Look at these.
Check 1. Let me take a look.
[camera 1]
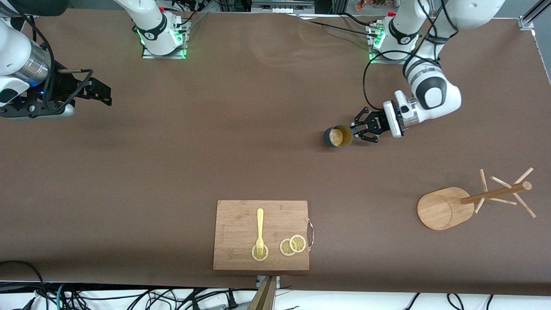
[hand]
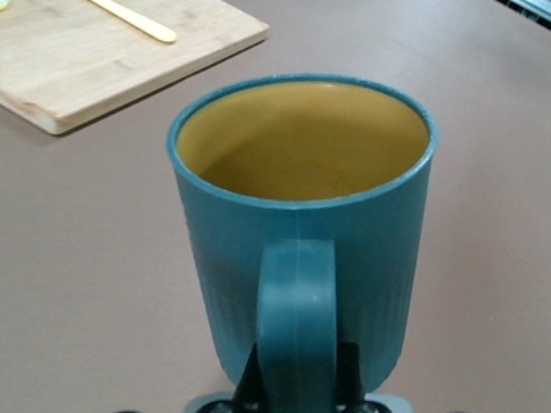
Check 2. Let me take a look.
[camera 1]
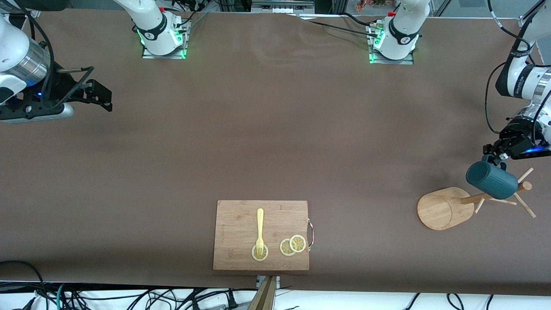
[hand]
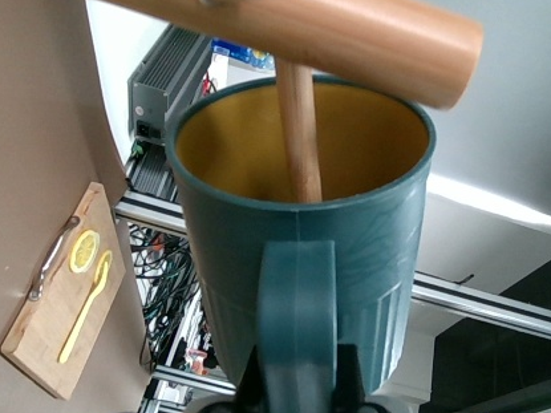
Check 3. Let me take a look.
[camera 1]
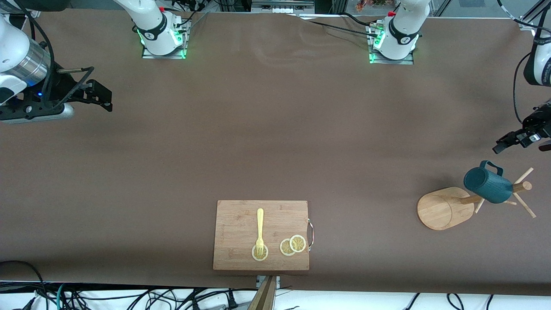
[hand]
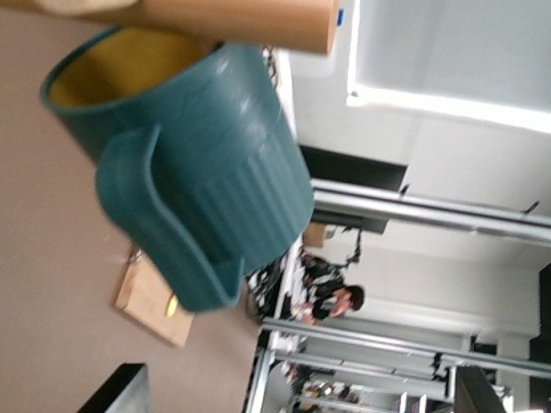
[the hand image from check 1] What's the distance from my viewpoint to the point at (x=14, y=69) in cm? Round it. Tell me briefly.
Around 40 cm.
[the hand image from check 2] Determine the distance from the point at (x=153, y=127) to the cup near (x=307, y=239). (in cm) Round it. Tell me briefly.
Close to 76 cm.
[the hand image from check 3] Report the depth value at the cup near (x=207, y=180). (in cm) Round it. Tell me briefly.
Maybe 18 cm.
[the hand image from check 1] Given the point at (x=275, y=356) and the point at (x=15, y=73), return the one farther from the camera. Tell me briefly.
The point at (x=15, y=73), it's more distant.
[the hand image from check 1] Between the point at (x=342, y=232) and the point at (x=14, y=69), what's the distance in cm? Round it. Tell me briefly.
Straight line: 36 cm.
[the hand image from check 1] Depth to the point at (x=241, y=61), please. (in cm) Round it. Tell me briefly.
Depth: 56 cm.
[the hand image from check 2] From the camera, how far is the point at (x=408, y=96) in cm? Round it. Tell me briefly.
13 cm, roughly.
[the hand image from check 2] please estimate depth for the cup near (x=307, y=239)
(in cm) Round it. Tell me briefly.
It's about 13 cm away.
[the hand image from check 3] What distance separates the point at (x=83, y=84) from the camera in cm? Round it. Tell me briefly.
21 cm from the camera.
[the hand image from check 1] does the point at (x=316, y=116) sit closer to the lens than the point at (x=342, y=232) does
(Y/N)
N.
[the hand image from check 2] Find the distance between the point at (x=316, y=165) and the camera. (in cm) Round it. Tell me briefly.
Roughly 16 cm from the viewpoint.
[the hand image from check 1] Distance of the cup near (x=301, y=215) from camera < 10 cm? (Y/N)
N.
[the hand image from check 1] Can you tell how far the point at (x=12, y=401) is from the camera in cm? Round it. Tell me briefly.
Somewhere near 25 cm.
